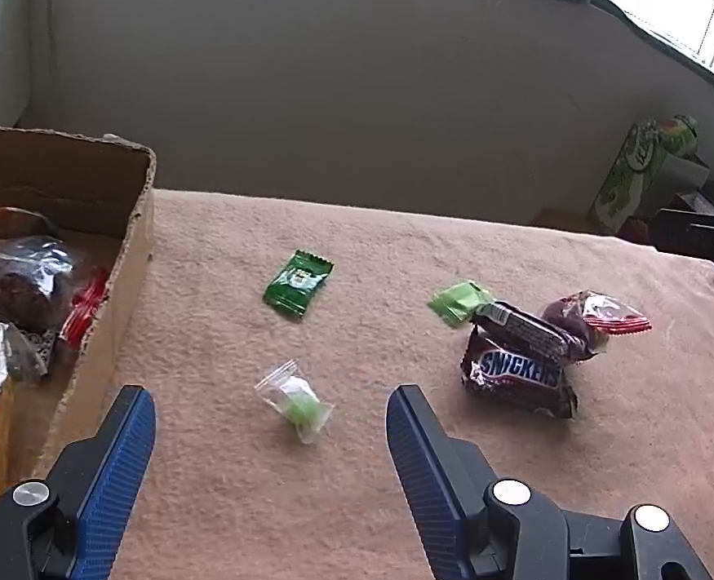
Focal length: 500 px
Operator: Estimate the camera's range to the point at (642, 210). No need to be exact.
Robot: Approximately 36 inches.
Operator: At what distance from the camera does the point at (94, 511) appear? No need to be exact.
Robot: Approximately 3 inches.
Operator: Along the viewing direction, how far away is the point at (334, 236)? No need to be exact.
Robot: Approximately 13 inches.
